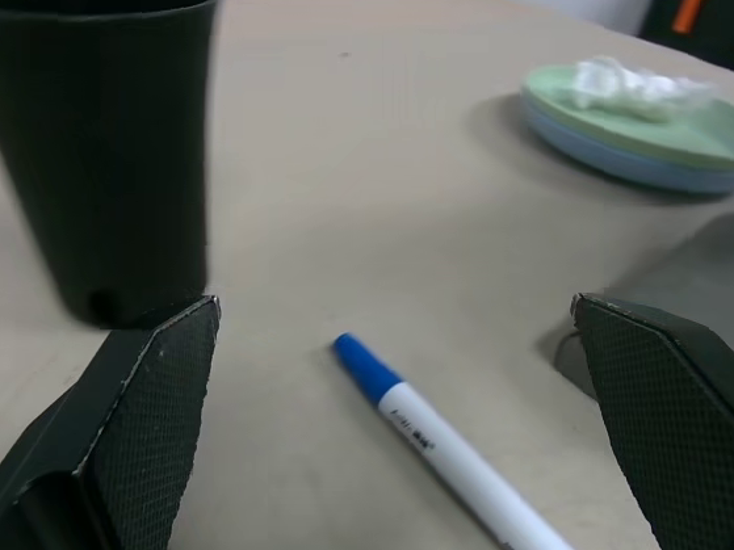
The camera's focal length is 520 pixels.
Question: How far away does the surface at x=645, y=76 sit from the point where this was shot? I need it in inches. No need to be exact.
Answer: 16in from the camera.

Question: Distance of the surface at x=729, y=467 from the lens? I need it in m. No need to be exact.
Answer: Its depth is about 0.06m.

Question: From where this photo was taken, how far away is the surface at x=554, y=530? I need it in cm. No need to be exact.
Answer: Around 14cm.

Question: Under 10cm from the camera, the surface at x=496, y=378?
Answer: No

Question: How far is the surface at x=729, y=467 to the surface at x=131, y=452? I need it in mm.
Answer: They're about 73mm apart.

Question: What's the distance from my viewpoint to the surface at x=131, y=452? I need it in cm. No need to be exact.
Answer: The camera is 6cm from the surface at x=131, y=452.

